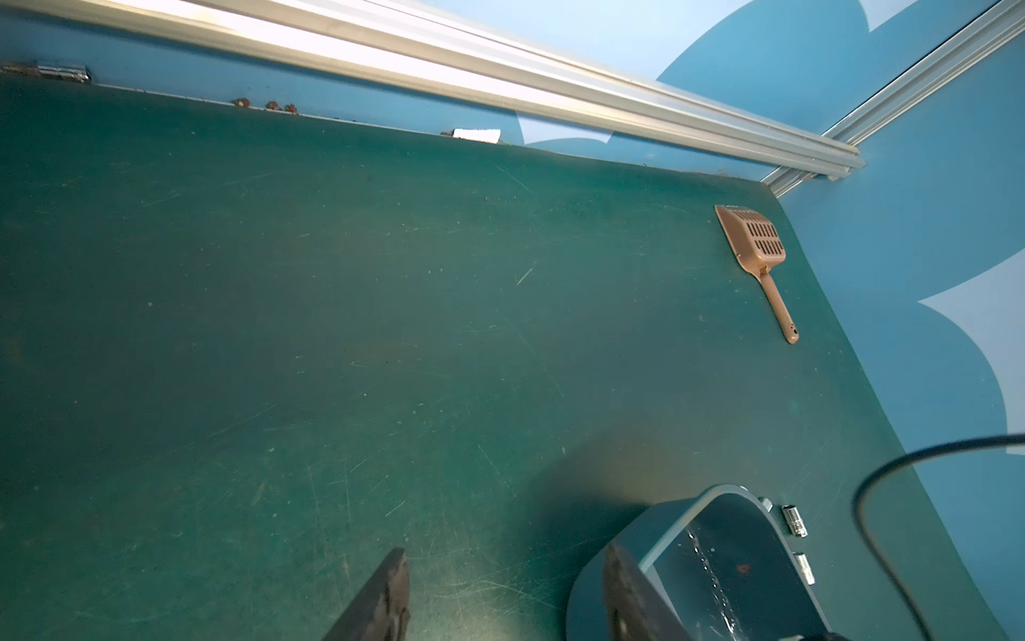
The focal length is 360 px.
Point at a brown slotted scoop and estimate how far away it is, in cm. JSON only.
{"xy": [753, 236], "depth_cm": 45.1}
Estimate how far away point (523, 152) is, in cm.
34.5
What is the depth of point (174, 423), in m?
0.171
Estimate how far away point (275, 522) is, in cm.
17.5
